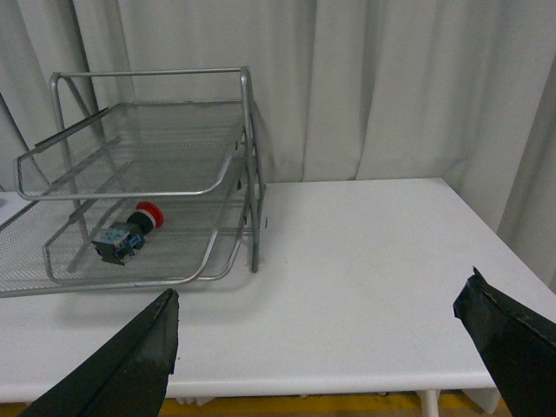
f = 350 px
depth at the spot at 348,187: 0.740 m
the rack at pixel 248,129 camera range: 0.466 m
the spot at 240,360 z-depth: 0.386 m
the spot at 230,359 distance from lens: 0.388 m
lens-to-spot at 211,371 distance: 0.375 m
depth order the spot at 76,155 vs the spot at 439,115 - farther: the spot at 439,115
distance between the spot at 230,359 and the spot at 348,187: 0.462 m
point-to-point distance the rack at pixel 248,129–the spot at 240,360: 0.288 m
